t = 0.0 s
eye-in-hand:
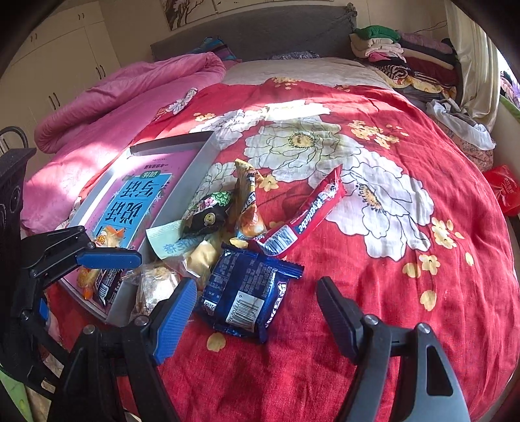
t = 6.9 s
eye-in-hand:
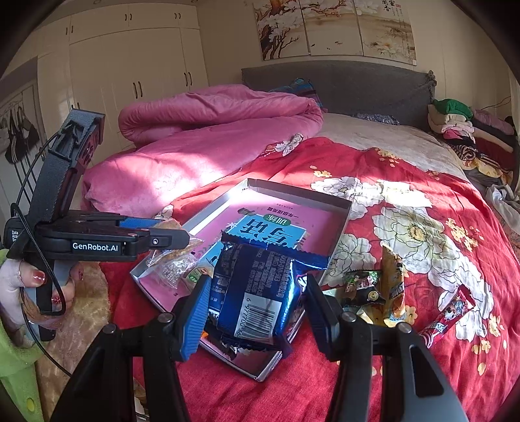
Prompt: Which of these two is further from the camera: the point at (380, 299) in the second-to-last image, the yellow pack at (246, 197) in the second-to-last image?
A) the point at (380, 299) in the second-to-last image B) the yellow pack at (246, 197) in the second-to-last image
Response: B

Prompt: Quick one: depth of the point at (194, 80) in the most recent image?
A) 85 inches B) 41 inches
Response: A

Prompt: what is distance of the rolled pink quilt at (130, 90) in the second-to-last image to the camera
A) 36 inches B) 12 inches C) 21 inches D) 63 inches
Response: C

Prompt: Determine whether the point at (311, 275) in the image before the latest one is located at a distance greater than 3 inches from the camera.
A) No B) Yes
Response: B

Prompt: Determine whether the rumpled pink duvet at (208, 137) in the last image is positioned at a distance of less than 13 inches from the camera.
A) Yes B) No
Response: B

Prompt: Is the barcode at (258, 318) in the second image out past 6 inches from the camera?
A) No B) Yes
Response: A

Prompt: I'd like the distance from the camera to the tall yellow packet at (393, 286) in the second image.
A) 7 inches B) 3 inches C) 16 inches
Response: A

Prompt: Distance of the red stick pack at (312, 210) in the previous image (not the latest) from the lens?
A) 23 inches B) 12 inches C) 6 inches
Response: C

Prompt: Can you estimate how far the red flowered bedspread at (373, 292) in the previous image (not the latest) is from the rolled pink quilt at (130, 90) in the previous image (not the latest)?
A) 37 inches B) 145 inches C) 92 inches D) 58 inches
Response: A

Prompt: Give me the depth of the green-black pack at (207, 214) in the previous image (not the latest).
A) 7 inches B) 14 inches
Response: A

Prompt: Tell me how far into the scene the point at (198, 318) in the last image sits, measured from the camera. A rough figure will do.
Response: 3 inches

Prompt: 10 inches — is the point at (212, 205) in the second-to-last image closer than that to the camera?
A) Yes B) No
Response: A

